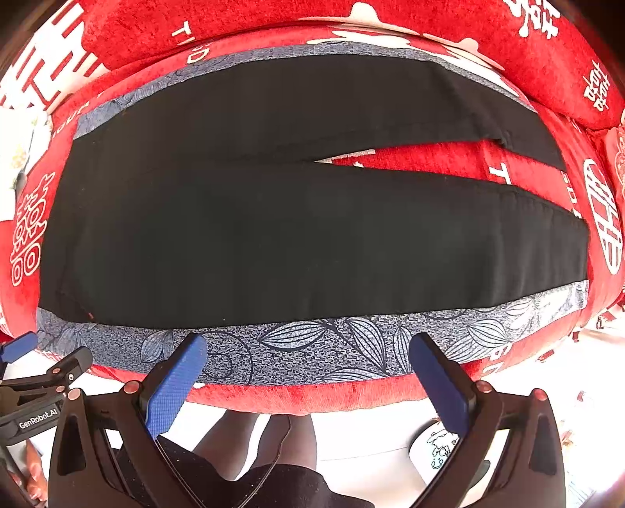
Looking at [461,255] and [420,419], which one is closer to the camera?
[461,255]

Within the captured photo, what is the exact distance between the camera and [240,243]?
0.17 m

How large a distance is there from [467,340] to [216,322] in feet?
0.69

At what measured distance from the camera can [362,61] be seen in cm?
14.5

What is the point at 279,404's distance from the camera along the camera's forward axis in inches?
7.88

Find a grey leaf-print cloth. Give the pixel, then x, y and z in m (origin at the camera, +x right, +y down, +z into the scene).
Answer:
[312, 351], at (0.004, 0.067, 0.180)

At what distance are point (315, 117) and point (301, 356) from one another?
0.19 metres

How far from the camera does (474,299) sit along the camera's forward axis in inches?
6.40

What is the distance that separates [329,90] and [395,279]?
0.16 m

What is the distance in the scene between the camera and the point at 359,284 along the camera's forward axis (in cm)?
16.5

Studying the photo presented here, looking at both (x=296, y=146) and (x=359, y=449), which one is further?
(x=359, y=449)

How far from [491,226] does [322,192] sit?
0.14 meters

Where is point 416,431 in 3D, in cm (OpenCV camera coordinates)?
(43.4, 66.4, 71.7)

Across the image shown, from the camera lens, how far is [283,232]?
165mm

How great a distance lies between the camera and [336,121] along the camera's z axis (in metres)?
0.16

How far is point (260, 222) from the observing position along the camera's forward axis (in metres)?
0.17

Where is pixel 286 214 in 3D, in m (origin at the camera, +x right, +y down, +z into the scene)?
(-0.014, -0.035, 0.164)
